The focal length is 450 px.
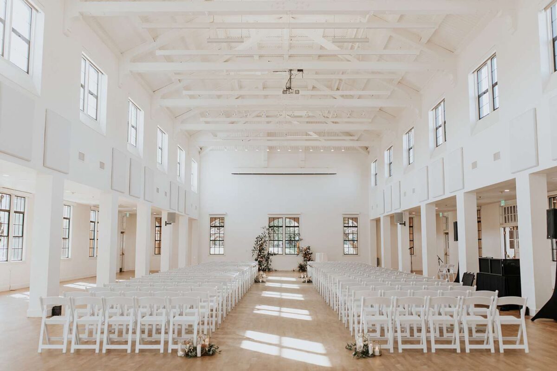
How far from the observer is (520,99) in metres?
9.70

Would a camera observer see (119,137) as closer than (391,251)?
Yes

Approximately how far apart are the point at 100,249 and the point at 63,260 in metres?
7.17

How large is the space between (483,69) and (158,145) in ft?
40.7

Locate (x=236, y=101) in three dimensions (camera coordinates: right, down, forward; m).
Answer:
(-1.57, -3.11, 16.61)

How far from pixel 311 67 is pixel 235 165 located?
48.6ft

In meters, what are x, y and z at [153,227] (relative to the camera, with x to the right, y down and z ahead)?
(-7.41, 2.46, 26.64)

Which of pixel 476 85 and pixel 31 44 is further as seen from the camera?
pixel 476 85

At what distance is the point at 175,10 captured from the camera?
9.80 m

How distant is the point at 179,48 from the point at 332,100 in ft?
18.7

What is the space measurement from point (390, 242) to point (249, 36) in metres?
12.8

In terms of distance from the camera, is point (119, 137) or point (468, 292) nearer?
point (468, 292)

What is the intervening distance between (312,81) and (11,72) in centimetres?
1371

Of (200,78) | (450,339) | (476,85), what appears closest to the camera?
(450,339)

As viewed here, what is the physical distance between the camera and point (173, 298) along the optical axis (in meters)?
6.49

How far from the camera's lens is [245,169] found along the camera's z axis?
26.8 meters

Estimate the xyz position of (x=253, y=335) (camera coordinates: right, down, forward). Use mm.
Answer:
(-433, 2626, 7840)

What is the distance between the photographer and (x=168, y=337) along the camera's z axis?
22.2 ft

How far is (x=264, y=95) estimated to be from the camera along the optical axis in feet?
77.2

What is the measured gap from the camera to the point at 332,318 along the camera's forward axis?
32.0 feet

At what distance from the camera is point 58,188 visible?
32.3 feet

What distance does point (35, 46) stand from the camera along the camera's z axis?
30.1 ft

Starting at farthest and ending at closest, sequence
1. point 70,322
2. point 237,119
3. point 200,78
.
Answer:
point 237,119, point 200,78, point 70,322
